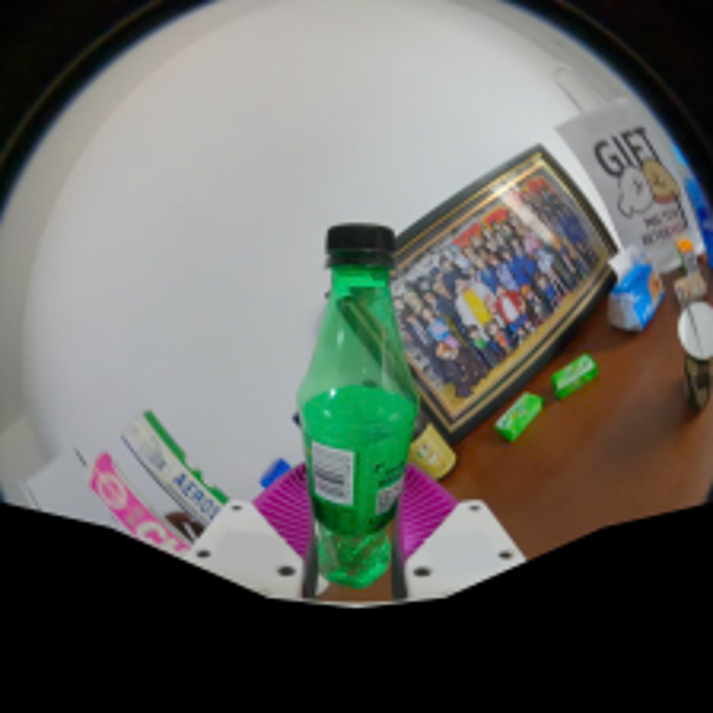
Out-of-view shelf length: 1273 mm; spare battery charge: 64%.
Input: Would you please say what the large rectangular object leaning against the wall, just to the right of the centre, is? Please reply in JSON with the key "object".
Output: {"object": "framed group photo"}
Input: Camera distance of the white wall at [192, 224]? Report lengths in cm. Round it.
Output: 48 cm
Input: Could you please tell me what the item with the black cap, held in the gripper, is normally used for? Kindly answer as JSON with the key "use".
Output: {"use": "holding a drink"}
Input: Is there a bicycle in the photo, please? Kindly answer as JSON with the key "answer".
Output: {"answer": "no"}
Input: How far back from the lens is point [580, 405]? Report lengths in cm. Round it.
Output: 30 cm
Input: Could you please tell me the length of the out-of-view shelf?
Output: The out-of-view shelf is 1273 mm long.
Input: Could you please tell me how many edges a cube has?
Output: Twelve edges
Input: Report the depth value at point [335, 221]. Report lengths in cm. Round it.
Output: 49 cm
